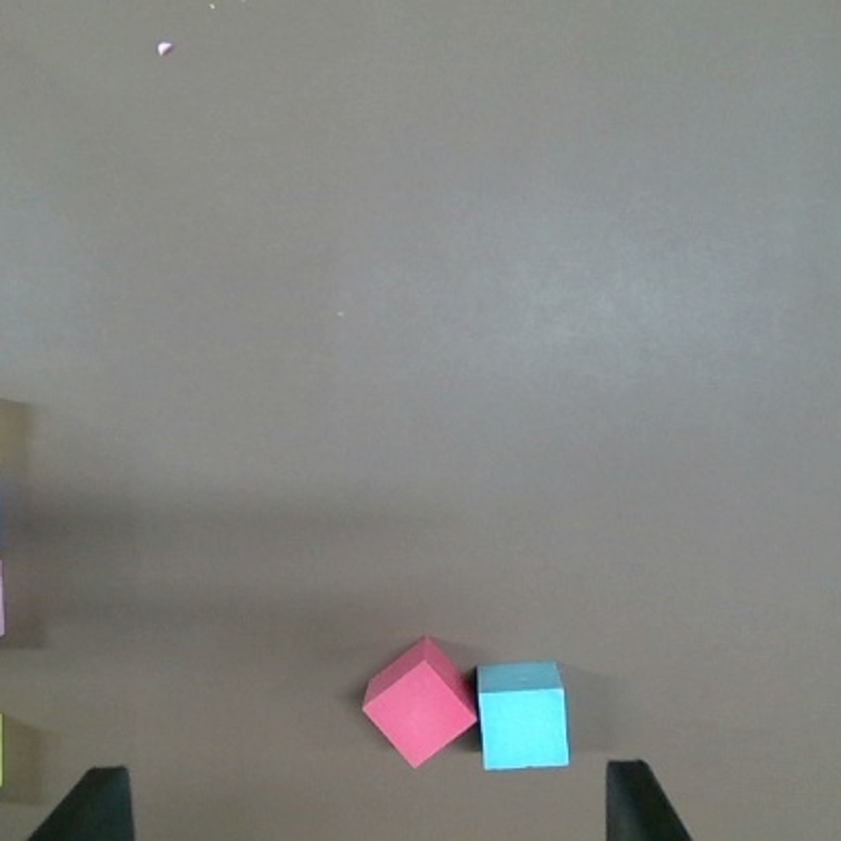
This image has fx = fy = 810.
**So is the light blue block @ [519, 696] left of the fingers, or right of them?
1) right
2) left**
1) right

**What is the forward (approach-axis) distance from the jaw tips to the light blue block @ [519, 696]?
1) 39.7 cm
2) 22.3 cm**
1) 39.7 cm

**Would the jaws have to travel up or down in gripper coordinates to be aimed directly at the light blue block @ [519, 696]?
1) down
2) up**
1) down

